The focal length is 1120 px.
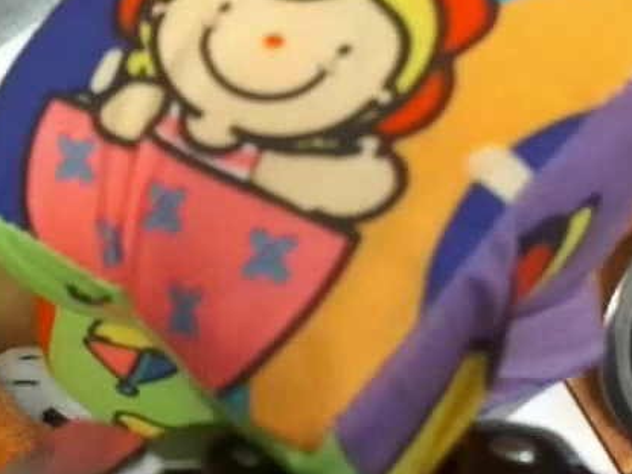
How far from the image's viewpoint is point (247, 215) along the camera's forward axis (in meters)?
0.12

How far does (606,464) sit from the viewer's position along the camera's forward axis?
32.4cm

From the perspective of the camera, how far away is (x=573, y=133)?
118 millimetres

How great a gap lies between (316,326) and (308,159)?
1.9 centimetres

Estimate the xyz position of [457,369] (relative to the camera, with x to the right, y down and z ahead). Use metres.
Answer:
(0.015, 0.014, 0.120)

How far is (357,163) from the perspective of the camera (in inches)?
4.68

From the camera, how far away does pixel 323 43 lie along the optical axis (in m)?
0.13

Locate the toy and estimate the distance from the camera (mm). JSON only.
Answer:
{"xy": [290, 95], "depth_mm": 125}

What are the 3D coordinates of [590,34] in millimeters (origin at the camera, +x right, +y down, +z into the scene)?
(28, -21, 126)

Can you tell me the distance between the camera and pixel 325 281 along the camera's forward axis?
114 mm

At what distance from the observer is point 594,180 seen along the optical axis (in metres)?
0.13

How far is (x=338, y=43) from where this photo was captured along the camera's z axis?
0.13m
